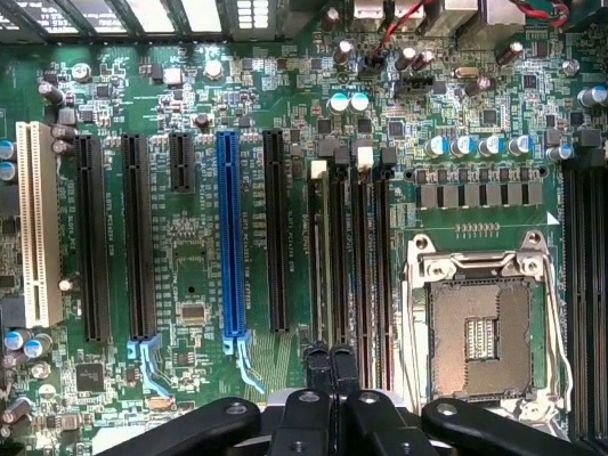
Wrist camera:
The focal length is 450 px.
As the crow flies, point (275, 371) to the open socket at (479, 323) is 10cm.
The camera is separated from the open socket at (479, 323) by 21cm.
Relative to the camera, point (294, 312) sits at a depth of 21cm.
